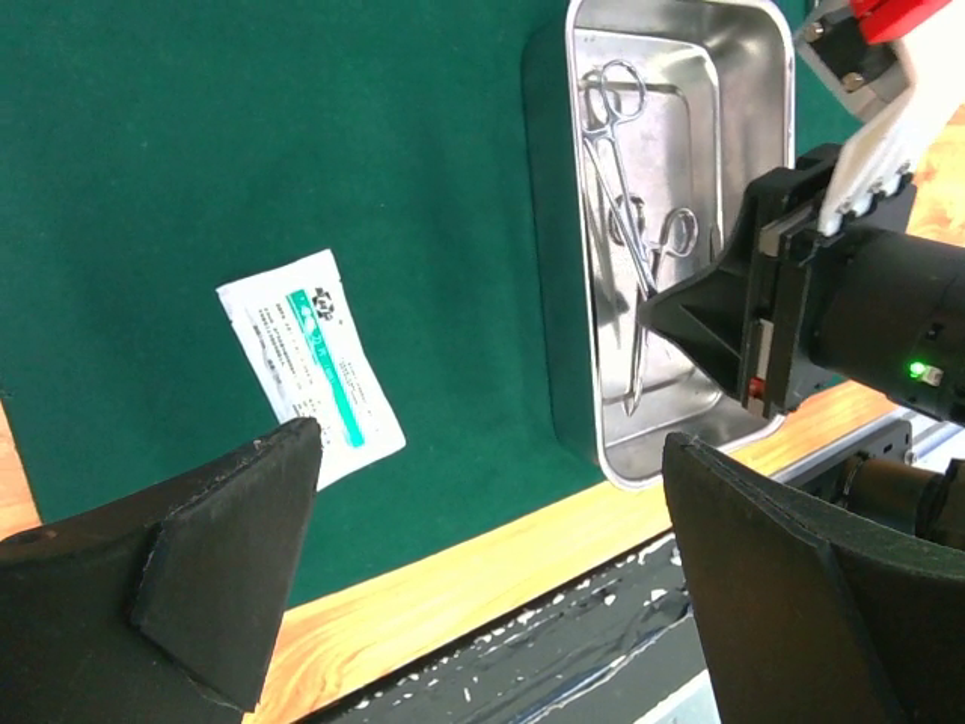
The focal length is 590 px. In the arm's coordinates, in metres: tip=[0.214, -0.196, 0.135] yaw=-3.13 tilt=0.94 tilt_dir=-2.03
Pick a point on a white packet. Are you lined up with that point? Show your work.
White packet: pixel (290, 315)
Spot straight below the gripper: (342, 389)
Error right in the picture ≈ -0.023 m
Error up in the picture ≈ 0.031 m
Picture right, in the arm's axes = (cos(yaw), sin(yaw)) = (cos(-3.13), sin(-3.13)) = (-1.000, -0.012)
Picture up, in the arm's axes = (-sin(yaw), cos(yaw)) = (0.012, -1.000)
Move = error right × picture right + error up × picture up = -0.023 × (-1.000, -0.012) + 0.031 × (0.012, -1.000) = (0.023, -0.031) m
Goal = tip + move = (0.214, -0.196) + (0.023, -0.031) = (0.237, -0.227) m
Distance to move = √(0.023² + (-0.031)²) = 0.039 m
Lined up (within 0.02 m)? 0.039 ≥ 0.02, so no
